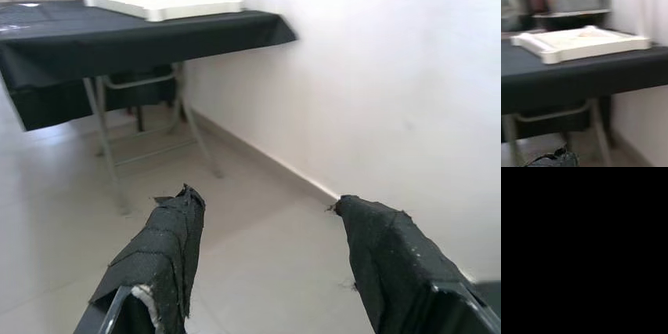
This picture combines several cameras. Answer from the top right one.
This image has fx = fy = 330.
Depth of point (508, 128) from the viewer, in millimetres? Approx. 1334 millimetres.
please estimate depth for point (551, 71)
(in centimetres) Approx. 97 centimetres.
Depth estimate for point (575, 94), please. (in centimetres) Approx. 97 centimetres.
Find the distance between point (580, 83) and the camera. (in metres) Approx. 0.97 metres.
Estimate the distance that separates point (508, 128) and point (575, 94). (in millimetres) Approx. 474 millimetres.
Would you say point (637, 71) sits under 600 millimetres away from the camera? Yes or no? No.
